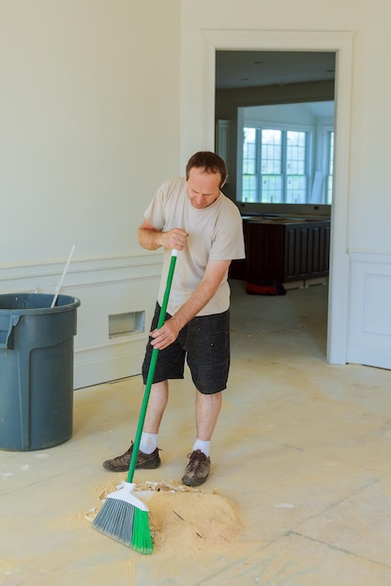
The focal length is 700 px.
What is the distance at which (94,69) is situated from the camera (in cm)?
417

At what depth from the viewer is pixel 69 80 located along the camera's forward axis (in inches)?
160

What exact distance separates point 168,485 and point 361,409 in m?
1.55

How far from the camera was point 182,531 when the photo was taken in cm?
255

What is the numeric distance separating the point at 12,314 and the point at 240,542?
1442mm

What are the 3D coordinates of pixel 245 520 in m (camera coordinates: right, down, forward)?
(0.19, 0.87, 2.69)

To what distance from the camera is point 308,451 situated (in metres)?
3.42

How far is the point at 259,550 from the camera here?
2.46 meters

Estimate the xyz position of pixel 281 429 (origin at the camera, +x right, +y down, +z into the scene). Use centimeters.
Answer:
(46, 72, 372)

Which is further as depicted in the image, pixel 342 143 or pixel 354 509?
pixel 342 143

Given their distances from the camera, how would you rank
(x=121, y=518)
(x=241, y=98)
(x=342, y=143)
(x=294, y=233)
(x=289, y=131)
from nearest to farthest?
(x=121, y=518) → (x=342, y=143) → (x=294, y=233) → (x=241, y=98) → (x=289, y=131)

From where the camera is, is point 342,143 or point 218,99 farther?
point 218,99

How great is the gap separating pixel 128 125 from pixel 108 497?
8.43 feet

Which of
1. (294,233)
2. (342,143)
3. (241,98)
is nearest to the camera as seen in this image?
(342,143)

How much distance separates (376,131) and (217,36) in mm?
1247

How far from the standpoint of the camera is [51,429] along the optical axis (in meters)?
3.40

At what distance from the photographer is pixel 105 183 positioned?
4344 mm

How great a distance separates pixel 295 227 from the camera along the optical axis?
8594mm

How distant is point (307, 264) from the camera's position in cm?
887

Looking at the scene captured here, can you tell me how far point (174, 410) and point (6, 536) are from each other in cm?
159

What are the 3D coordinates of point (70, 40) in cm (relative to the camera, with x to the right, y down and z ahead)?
(-71, -145, 404)

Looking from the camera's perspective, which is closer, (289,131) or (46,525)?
(46,525)

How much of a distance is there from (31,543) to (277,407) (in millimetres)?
1906
